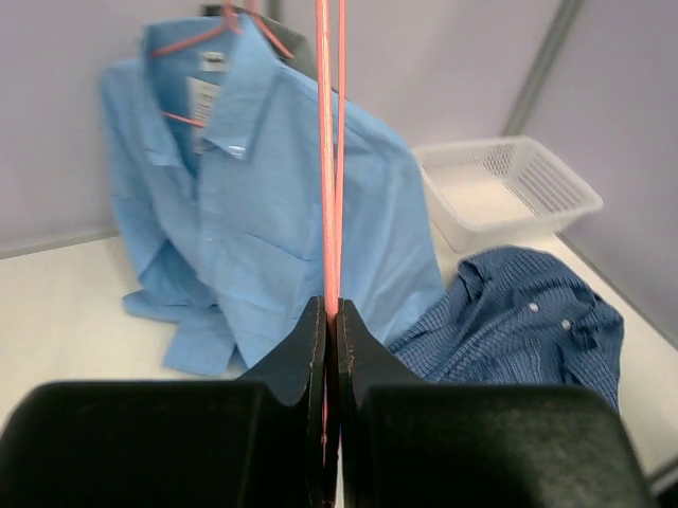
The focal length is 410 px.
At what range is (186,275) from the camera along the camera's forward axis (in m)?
0.646

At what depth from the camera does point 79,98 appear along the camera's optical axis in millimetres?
594

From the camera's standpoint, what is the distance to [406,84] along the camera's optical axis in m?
0.814

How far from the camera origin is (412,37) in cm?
74.8

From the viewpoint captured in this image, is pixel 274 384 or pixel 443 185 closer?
pixel 274 384

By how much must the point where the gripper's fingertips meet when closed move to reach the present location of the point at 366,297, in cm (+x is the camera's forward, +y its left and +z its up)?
(32.4, -3.1, -2.6)

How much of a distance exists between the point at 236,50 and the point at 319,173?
0.138m

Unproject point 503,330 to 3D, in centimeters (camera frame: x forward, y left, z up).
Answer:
(61.6, -24.4, -10.9)

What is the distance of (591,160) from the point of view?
0.873 meters

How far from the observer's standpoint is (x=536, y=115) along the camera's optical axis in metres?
0.974

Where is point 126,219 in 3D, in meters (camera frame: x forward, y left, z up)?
(0.597, 0.311, 0.056)

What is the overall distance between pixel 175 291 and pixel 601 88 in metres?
0.892

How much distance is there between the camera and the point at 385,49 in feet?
2.428

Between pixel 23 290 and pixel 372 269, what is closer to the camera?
pixel 372 269

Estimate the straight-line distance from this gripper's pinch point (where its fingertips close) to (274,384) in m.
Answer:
0.075

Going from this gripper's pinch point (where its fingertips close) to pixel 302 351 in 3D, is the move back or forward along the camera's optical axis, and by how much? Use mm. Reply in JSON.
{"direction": "back", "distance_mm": 55}

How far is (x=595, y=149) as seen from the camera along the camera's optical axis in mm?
860

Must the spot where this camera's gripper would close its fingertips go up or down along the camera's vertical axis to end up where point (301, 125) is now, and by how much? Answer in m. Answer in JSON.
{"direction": "up", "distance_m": 0.152}

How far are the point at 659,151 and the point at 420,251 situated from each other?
0.580m

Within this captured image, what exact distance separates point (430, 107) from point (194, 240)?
0.594 m

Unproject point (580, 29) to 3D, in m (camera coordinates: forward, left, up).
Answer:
(0.829, -0.486, 0.465)

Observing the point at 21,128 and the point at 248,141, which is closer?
the point at 248,141

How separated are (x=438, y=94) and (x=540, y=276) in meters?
0.431

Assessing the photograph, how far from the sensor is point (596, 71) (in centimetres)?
81.9

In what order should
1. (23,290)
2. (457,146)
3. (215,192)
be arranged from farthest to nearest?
(457,146)
(23,290)
(215,192)

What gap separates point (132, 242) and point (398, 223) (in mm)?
396

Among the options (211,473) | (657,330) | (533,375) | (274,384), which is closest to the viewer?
(211,473)
